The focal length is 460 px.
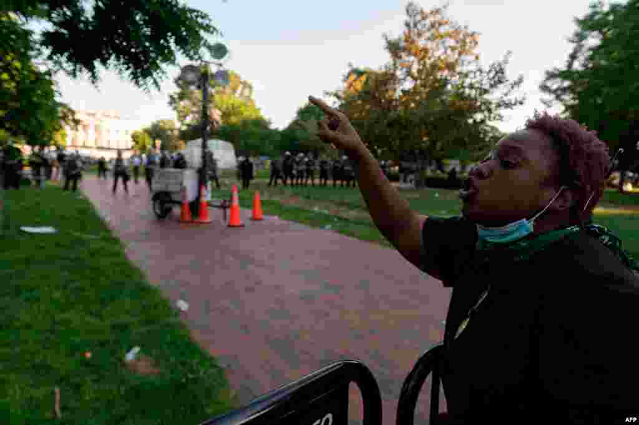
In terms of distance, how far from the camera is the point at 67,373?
3.35 metres

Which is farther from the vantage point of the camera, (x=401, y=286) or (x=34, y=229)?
(x=34, y=229)

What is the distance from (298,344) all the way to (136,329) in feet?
4.88

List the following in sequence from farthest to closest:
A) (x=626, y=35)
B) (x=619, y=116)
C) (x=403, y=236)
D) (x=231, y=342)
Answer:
1. (x=619, y=116)
2. (x=626, y=35)
3. (x=231, y=342)
4. (x=403, y=236)

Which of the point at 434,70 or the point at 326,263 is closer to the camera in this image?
the point at 326,263

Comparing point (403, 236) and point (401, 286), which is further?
point (401, 286)

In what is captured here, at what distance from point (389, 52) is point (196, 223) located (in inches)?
691

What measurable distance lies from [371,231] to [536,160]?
362 inches

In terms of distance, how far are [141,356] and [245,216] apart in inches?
354

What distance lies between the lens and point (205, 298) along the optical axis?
5262 millimetres

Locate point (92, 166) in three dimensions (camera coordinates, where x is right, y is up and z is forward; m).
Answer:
(-32.44, 6.60, 65.81)

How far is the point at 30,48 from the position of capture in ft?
23.9

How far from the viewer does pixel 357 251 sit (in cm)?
817

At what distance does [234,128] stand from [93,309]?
60.5 m

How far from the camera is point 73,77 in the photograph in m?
6.82

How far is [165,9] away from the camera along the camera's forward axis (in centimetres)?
623

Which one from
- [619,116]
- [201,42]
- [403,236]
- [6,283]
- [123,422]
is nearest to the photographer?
[403,236]

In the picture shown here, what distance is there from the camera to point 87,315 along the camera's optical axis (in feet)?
14.9

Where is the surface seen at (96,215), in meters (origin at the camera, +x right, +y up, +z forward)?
(-5.92, -0.08, 12.22)

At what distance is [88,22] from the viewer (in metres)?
6.28

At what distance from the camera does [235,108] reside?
2603 inches

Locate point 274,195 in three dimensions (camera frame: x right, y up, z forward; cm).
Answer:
(-204, 80, 2103)

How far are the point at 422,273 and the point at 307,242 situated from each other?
2977mm
